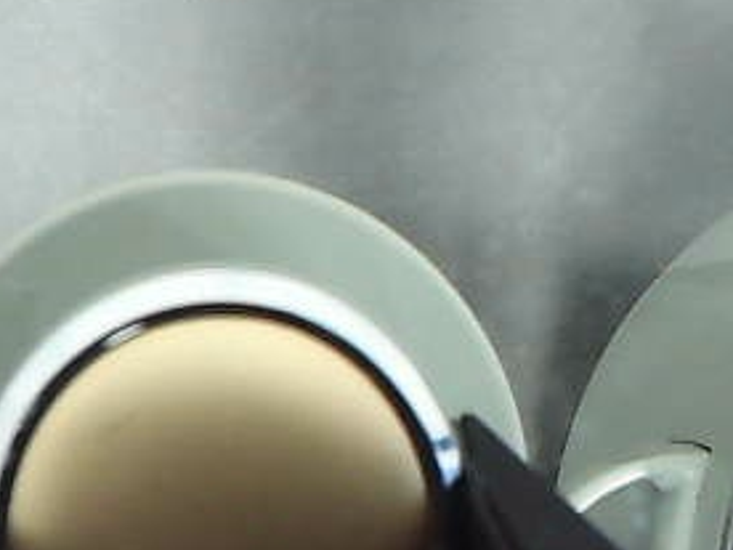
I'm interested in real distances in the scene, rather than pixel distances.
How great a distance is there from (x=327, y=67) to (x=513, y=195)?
74 millimetres

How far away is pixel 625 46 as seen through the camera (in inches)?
16.02

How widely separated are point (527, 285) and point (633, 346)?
0.056 metres

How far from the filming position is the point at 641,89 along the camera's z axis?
40.6 cm

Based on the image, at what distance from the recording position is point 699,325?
32.4 cm

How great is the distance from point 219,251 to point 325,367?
24mm

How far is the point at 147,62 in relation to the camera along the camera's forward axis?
391 mm

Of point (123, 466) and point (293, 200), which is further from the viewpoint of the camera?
point (293, 200)

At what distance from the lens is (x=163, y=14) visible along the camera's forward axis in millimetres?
393

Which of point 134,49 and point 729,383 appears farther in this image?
point 134,49

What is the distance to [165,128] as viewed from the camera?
390mm

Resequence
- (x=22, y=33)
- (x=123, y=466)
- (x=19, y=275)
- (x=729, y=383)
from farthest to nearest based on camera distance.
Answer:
1. (x=22, y=33)
2. (x=729, y=383)
3. (x=19, y=275)
4. (x=123, y=466)

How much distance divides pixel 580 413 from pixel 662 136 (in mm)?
106

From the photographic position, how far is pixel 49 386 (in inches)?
4.21

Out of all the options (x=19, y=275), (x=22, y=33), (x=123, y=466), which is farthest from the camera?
(x=22, y=33)

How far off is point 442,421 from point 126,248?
0.039m

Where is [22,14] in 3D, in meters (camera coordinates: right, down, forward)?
(-0.114, -0.087, 0.388)

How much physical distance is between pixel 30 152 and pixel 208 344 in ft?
0.973

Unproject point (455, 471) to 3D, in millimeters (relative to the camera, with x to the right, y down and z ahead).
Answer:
(8, 18, 117)

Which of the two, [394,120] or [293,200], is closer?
[293,200]

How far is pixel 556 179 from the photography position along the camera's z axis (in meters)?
0.401

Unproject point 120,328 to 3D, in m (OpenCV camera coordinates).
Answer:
(-0.022, 0.005, 0.108)

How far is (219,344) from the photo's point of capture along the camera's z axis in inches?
4.27
